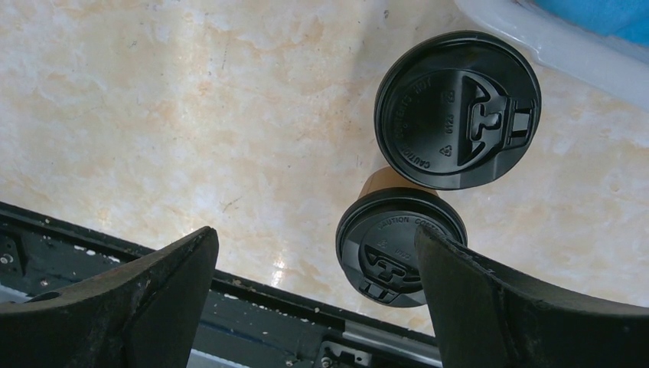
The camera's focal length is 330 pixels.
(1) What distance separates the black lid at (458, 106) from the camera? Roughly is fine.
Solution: Roughly 0.18m from the viewpoint.
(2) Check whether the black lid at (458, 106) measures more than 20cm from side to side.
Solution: no
